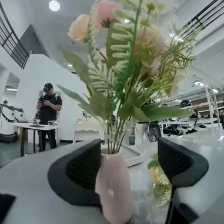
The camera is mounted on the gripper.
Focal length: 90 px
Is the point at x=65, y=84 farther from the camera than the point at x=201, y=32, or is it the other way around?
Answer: the point at x=65, y=84
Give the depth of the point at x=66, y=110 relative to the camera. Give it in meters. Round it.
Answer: 3.2 meters
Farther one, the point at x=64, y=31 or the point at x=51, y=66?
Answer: the point at x=64, y=31
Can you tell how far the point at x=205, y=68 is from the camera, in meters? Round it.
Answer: 1.8 meters
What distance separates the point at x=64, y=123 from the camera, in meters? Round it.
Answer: 3.1 meters
